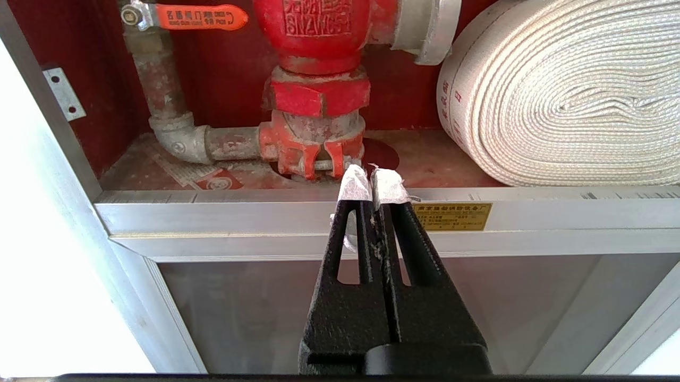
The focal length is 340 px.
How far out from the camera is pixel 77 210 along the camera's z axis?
0.301m

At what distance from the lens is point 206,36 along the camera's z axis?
0.363 m

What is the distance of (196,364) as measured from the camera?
46.6cm

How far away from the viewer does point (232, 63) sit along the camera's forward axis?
0.381 metres

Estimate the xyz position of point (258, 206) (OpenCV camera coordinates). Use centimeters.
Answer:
(-7.1, 1.2, 29.7)

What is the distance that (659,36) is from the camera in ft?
0.877

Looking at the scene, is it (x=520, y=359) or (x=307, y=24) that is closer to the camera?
(x=307, y=24)

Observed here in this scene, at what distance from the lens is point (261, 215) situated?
0.302m

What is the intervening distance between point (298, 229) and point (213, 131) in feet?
0.448

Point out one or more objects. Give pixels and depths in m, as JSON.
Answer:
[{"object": "valve", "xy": [316, 32], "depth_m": 0.250}, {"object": "white rolled hose", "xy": [568, 95], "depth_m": 0.288}]

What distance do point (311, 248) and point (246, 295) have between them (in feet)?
0.353

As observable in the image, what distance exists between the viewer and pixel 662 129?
30.2 centimetres

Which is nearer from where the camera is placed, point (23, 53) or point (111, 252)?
point (23, 53)

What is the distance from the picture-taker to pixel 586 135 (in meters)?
0.306

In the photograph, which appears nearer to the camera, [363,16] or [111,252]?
[363,16]

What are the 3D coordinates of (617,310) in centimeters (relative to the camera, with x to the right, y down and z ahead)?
(33.4, 14.3, 41.2)

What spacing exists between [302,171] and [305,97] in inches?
2.62

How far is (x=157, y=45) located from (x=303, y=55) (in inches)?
5.12
